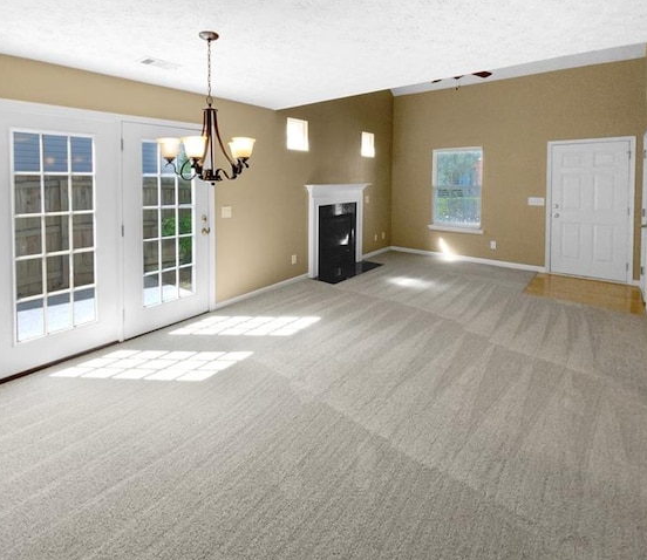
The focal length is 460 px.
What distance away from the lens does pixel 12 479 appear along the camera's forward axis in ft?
7.24

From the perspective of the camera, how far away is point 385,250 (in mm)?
9176

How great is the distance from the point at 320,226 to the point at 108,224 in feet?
11.5

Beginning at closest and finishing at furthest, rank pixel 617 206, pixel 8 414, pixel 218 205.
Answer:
pixel 8 414, pixel 218 205, pixel 617 206

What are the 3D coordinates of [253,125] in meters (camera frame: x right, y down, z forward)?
(-0.84, -1.85, 5.47)

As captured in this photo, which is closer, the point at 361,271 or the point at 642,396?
the point at 642,396

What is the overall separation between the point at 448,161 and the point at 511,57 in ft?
16.7

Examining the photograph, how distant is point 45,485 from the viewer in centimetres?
217

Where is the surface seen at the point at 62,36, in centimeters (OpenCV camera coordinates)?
(-164, -152, 283)

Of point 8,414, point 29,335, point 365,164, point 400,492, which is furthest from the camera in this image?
point 365,164

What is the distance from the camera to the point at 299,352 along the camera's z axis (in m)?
3.97

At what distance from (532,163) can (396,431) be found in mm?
6107

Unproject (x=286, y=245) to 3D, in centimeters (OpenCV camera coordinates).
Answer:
(-51, -47, 625)

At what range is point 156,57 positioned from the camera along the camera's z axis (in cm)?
335

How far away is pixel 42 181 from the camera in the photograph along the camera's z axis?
3413 millimetres

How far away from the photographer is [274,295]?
5.84 m

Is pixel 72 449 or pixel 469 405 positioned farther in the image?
pixel 469 405

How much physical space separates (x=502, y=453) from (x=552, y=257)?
18.4 feet

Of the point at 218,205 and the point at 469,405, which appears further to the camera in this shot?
the point at 218,205

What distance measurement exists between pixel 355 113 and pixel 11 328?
6.12 meters

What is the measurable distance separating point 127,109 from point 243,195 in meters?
1.69

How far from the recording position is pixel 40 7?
7.82 feet

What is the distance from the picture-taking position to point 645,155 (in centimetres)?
579
